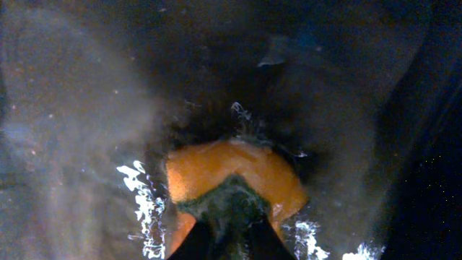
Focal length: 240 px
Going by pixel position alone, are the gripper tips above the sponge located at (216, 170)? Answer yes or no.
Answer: no
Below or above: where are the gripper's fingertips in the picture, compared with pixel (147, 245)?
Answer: above
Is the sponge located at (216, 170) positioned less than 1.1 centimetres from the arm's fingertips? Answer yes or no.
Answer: no
